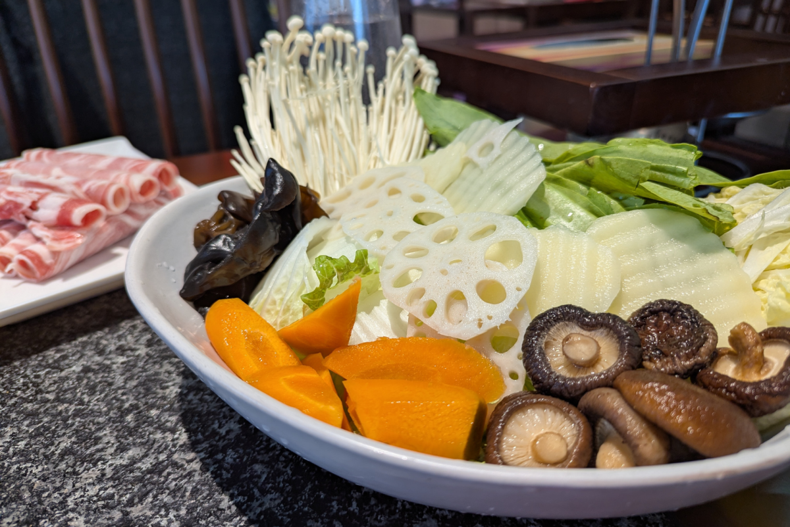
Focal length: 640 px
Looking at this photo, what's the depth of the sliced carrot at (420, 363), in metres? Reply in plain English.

Relative to the camera, the sliced carrot at (420, 363) sits at a depth of 0.254 m.

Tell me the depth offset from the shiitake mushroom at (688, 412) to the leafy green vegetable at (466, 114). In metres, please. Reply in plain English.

The leafy green vegetable at (466, 114) sits deeper in the scene than the shiitake mushroom at (688, 412), by 0.217 m.

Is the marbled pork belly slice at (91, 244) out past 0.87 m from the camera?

no

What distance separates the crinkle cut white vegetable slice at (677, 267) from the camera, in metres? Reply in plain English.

Measured from the camera, the crinkle cut white vegetable slice at (677, 267) is 0.278 m away.

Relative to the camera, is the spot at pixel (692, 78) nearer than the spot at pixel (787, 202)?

no

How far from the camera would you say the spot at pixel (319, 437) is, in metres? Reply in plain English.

The distance between the lens and the spot at pixel (319, 437) is 0.204 m.

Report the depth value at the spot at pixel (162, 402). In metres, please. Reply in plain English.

The spot at pixel (162, 402) lies at roughly 0.293 m from the camera.

